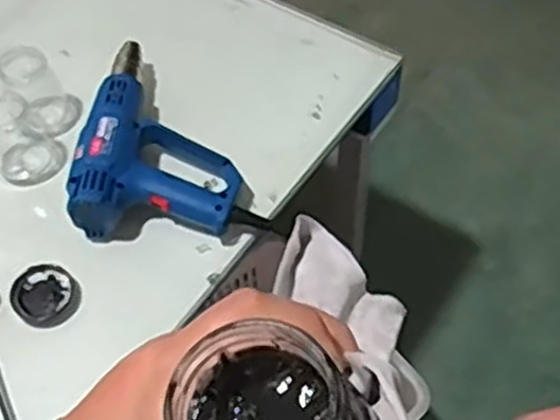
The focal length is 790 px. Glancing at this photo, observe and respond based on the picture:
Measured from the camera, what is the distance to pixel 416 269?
1.45m

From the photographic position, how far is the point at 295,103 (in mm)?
939

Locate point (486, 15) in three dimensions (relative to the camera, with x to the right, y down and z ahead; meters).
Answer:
(0.491, -0.464, 1.898)

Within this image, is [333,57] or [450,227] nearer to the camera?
[333,57]

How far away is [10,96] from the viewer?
83.7 cm

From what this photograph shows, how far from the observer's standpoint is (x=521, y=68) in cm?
179.4

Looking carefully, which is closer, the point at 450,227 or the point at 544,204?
the point at 450,227

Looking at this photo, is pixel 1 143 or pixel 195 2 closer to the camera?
pixel 1 143

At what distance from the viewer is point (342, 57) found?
97.8cm

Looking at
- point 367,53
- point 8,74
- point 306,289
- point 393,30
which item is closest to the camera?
point 306,289

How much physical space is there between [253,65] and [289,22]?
0.277ft

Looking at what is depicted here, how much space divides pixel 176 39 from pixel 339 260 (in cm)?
75.0

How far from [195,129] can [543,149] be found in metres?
0.99

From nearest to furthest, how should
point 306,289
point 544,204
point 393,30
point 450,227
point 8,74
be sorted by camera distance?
1. point 306,289
2. point 8,74
3. point 450,227
4. point 544,204
5. point 393,30

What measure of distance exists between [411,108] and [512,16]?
41.5 cm

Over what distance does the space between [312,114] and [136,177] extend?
232 mm

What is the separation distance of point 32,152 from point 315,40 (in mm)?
377

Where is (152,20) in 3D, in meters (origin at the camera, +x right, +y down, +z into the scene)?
(-0.167, -0.250, 1.033)

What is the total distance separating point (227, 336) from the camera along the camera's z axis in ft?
0.79

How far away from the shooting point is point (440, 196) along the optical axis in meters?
1.45

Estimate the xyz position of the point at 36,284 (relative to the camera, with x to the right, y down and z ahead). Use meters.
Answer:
(-0.249, 0.076, 0.796)

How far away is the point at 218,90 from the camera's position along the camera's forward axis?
38.22 inches

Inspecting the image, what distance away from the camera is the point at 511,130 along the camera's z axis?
1.69 metres
